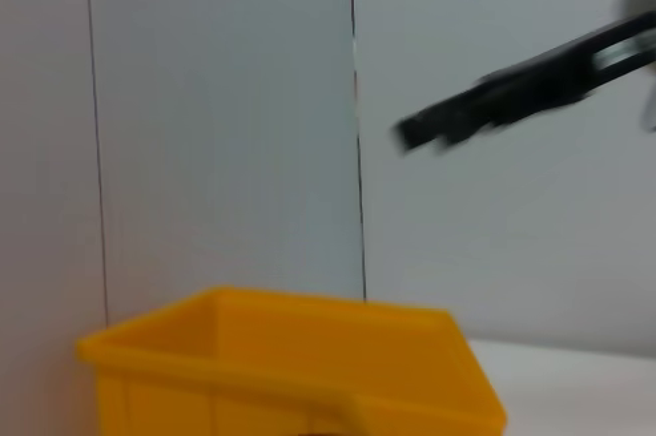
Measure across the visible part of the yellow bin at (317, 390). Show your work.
True span ≈ 22.9 cm
Opposite edges: (89, 362), (475, 362)
Apparent span = 475 − 89 = 386 px
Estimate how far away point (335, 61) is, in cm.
85.4
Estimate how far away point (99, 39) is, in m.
0.53
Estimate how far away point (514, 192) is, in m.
0.82
